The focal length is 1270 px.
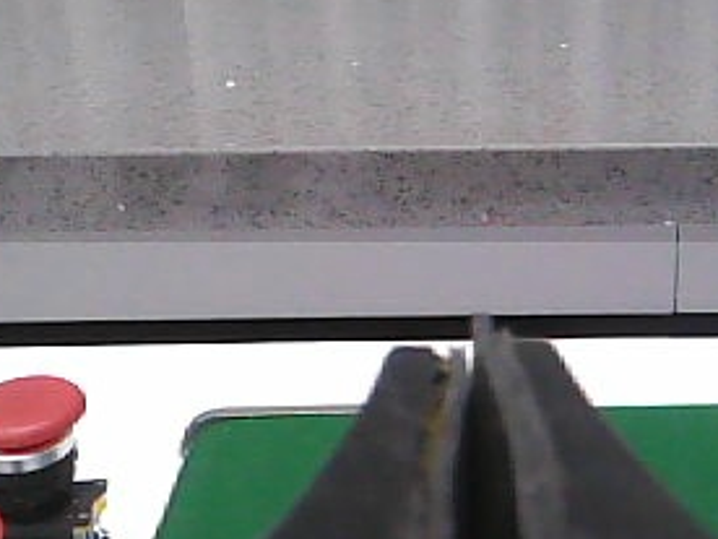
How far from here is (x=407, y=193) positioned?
0.58 metres

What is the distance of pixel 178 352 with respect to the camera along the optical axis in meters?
0.61

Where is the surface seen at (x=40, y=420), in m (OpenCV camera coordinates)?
(-0.098, 0.045, 0.412)

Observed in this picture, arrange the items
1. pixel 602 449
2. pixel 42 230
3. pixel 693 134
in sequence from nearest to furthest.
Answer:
pixel 602 449
pixel 693 134
pixel 42 230

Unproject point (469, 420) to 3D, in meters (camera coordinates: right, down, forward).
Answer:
(0.010, 0.014, 0.119)

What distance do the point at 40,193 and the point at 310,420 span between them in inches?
9.66

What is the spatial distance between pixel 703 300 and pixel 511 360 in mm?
504

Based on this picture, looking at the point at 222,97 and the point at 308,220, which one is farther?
the point at 222,97

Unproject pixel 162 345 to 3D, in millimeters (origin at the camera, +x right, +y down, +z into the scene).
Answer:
(-94, 35, 632)

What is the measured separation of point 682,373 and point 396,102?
0.636ft

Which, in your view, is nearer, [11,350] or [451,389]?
[451,389]

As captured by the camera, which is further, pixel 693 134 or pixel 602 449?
pixel 693 134

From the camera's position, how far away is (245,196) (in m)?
0.59

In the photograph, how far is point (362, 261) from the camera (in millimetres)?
603

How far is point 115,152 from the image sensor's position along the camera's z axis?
589 millimetres

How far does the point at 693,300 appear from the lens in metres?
0.60

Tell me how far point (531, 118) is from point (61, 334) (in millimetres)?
249

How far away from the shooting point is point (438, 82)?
67.5 cm

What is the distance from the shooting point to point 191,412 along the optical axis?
563mm

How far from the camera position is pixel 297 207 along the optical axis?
59.1cm

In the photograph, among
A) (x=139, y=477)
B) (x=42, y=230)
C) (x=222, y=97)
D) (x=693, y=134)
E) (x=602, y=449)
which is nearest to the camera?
(x=602, y=449)

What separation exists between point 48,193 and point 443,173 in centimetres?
18.2

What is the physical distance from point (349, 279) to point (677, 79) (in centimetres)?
20.5
